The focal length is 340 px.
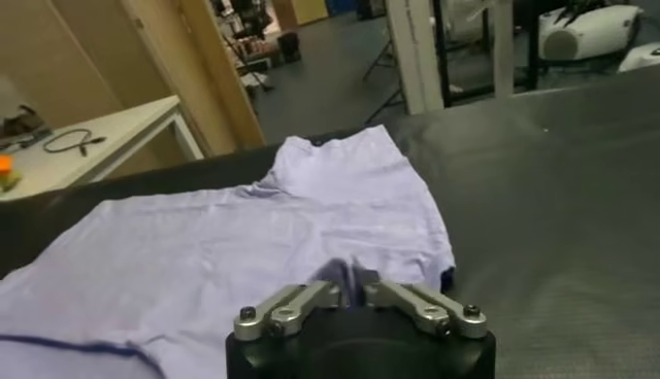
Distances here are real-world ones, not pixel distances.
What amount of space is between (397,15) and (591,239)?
97.0 centimetres

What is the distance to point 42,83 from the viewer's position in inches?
79.82

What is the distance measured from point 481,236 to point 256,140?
7.175 ft

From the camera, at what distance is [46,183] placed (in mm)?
781

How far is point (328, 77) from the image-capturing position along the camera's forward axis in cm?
370.5

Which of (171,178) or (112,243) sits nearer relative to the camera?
(112,243)

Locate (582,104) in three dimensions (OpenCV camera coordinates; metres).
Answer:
(0.284, -0.103, 0.382)

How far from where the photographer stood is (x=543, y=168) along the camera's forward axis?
31.9 centimetres

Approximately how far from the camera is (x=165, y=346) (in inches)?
10.33

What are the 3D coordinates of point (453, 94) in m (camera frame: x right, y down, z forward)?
(0.780, -0.652, 2.184)

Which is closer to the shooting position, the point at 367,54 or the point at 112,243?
the point at 112,243

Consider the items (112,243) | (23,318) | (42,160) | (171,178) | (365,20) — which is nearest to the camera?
(23,318)

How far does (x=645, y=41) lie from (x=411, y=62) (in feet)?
6.81

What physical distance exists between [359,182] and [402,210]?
0.08 metres

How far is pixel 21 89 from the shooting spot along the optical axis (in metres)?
2.05

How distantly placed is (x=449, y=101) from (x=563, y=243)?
6.817ft

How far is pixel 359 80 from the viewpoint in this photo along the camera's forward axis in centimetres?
329.3

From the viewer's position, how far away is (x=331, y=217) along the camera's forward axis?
351 mm

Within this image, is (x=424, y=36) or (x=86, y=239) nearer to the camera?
(x=86, y=239)

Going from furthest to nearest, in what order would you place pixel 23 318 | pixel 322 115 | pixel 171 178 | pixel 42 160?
pixel 322 115
pixel 42 160
pixel 171 178
pixel 23 318

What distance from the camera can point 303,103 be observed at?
324.8 centimetres

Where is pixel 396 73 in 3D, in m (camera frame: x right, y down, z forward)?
(0.590, -1.119, 3.116)

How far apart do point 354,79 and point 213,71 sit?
1.57m
